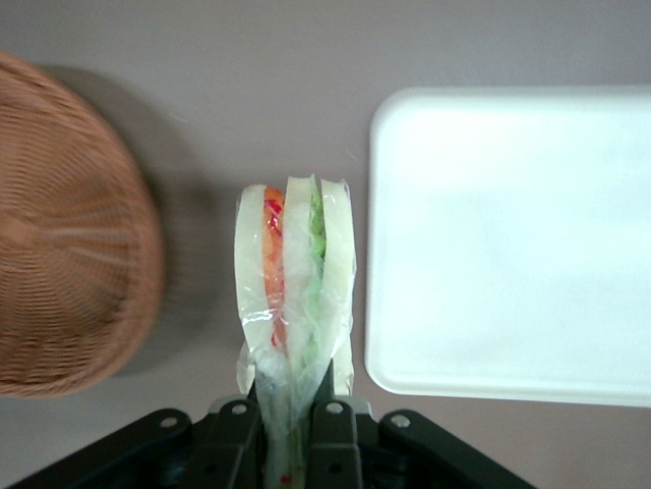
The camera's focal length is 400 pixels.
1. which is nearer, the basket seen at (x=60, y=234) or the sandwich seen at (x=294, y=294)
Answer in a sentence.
That would be the sandwich.
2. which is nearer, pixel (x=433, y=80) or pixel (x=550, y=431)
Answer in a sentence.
That would be pixel (x=433, y=80).
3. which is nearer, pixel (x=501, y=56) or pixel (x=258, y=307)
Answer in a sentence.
That would be pixel (x=258, y=307).
